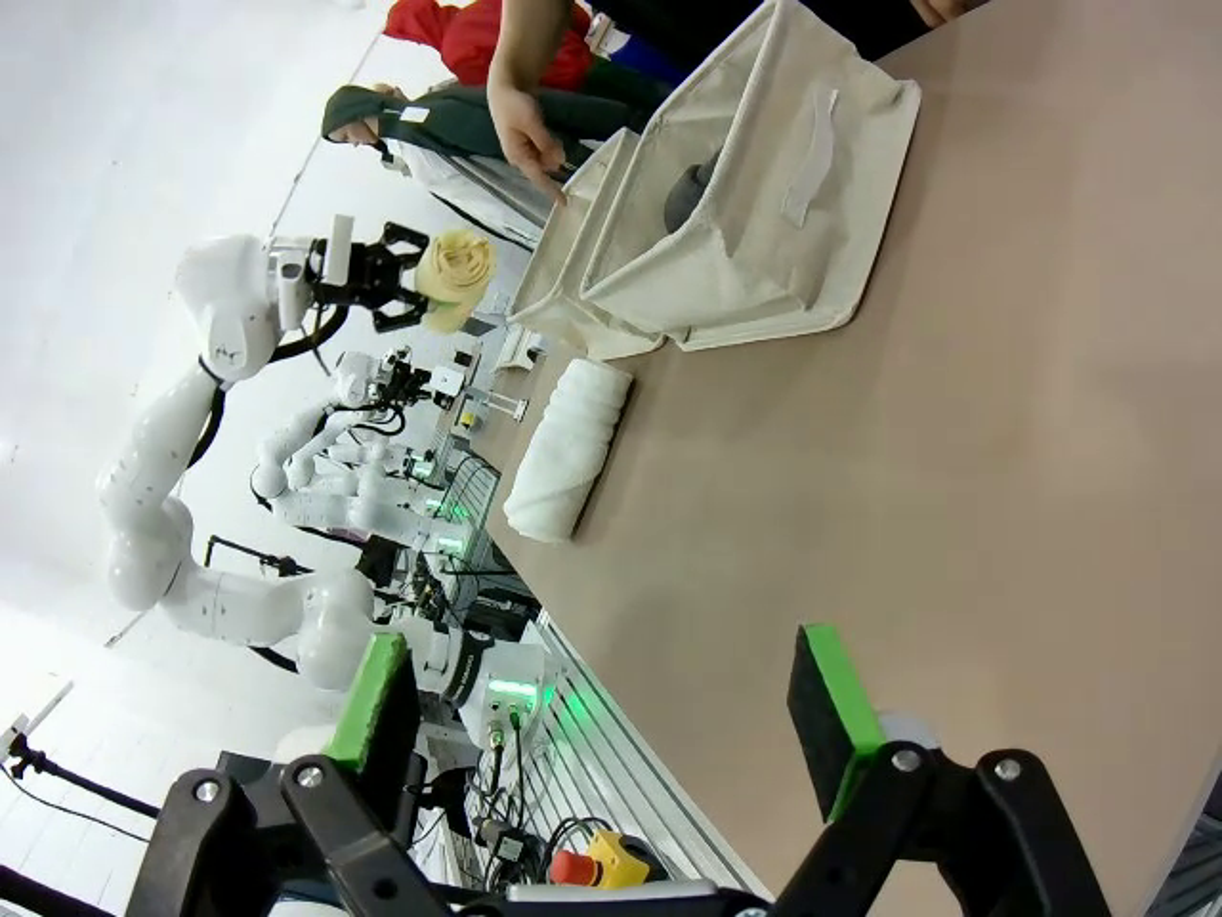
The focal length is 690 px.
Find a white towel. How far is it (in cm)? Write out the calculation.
Position in the image: (569, 444)
Endpoints: (528, 538), (606, 365)
Apparent size = sqrt((606 - 528)^2 + (538 - 365)^2) = 190 px
Real size ≈ 20.9 cm
Distance = focal length * real size / apparent size = 690 * 20.9 / 190 = 75.9 cm
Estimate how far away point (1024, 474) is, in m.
0.273
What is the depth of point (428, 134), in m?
1.791
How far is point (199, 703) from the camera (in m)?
3.754
